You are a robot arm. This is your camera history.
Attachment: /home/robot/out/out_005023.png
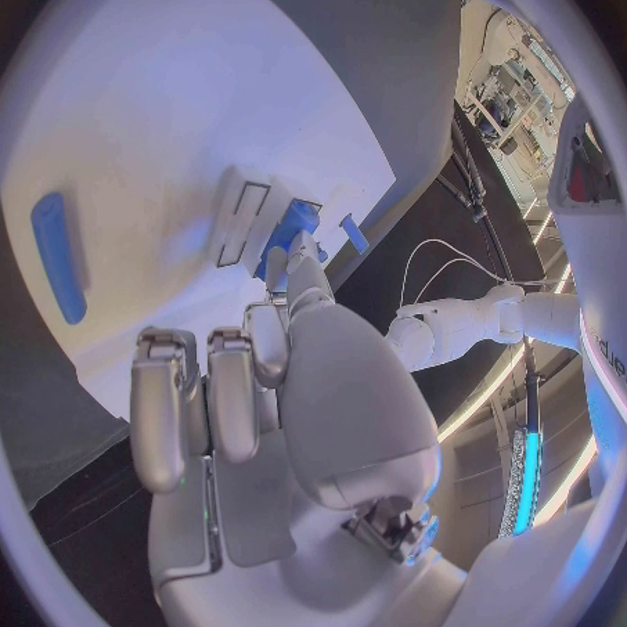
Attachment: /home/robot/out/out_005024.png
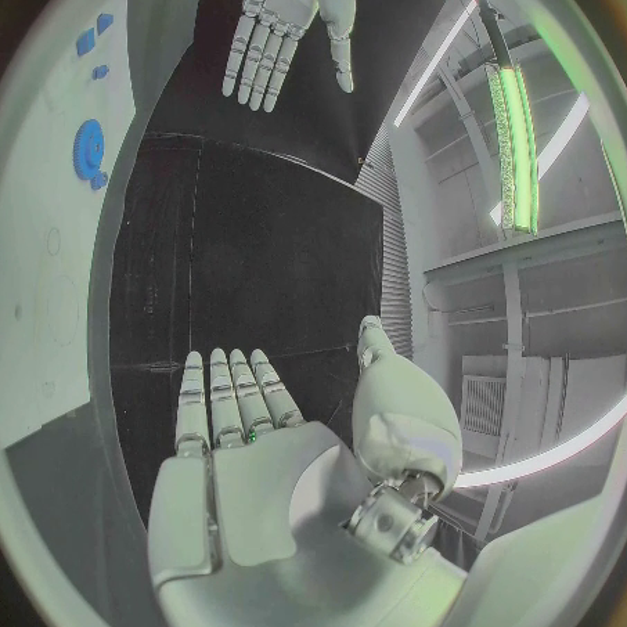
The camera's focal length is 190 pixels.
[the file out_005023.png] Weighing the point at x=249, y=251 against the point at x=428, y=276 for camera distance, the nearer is the point at x=249, y=251.
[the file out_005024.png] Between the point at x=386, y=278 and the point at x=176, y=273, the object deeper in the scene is the point at x=386, y=278.
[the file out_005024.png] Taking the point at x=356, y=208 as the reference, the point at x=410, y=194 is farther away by 61.6 cm.
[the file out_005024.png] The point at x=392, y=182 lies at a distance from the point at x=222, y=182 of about 148.8 cm.
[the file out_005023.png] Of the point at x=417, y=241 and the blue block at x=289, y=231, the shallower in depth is the blue block at x=289, y=231.
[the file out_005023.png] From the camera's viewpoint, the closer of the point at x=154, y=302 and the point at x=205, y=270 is the point at x=154, y=302.
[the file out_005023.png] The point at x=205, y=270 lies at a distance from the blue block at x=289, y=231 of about 6.7 cm.
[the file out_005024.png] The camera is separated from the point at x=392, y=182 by 149.3 cm.
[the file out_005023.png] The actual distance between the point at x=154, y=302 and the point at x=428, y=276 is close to 81.1 cm.
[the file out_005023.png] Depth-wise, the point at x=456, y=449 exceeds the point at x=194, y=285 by 188.2 cm.
